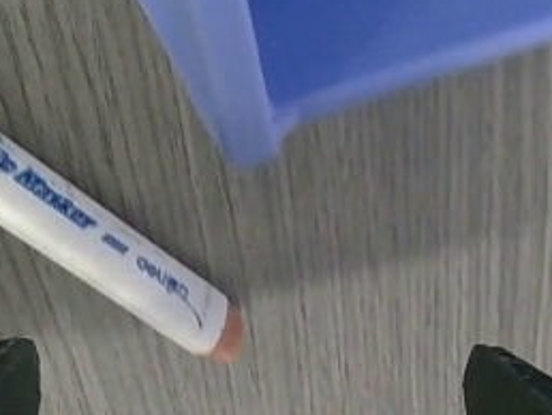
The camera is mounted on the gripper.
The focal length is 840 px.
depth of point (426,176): 17 centimetres.
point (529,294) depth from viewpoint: 19 centimetres.
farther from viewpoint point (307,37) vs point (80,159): Point (80,159).
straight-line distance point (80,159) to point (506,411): 8 centimetres.
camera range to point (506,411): 12 centimetres.
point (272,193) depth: 16 centimetres.
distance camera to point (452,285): 19 centimetres.
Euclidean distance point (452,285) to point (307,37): 11 centimetres.
